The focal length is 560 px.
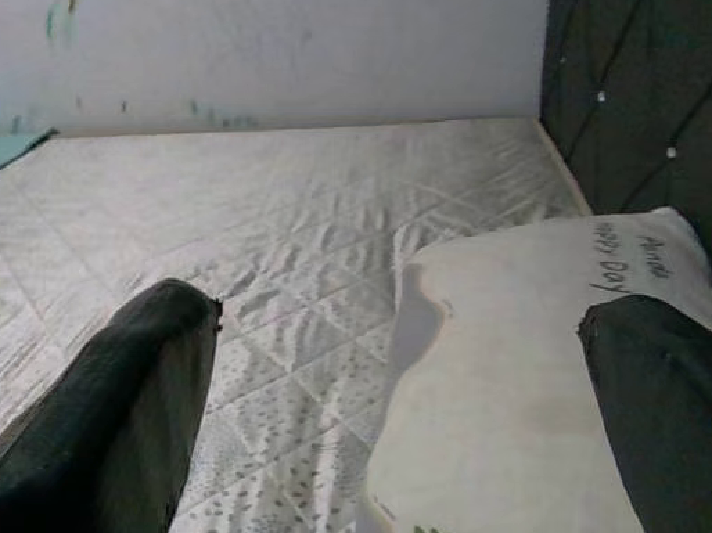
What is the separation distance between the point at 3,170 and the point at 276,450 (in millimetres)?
1134

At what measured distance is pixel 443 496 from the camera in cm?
35.4

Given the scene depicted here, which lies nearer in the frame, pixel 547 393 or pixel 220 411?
pixel 547 393

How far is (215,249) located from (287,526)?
53.1cm

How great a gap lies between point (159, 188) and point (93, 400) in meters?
1.172

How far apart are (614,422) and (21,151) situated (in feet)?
5.265

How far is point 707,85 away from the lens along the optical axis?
0.573 meters

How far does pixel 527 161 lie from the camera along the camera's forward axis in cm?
111.5

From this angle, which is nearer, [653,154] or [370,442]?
[370,442]

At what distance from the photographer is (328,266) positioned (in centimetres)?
85.9

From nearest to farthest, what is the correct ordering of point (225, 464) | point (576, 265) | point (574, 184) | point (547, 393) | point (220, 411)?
1. point (547, 393)
2. point (576, 265)
3. point (225, 464)
4. point (220, 411)
5. point (574, 184)

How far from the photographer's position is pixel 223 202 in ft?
3.534

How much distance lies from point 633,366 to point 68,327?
81.9cm

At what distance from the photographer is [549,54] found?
1.206 m

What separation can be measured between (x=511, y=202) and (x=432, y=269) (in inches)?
17.28

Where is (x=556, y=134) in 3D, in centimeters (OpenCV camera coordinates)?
(40.5, -26.6, 115.7)

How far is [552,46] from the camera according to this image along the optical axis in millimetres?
1179

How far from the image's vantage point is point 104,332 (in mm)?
76

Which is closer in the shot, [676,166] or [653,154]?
[676,166]

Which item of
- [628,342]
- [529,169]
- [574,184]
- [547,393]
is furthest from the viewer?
[529,169]

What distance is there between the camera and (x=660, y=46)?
2.203 feet

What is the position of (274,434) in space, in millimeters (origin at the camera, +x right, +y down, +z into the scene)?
(-86, 176, 590)

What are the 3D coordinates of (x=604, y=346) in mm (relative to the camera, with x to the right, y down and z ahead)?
(43, 14, 98)
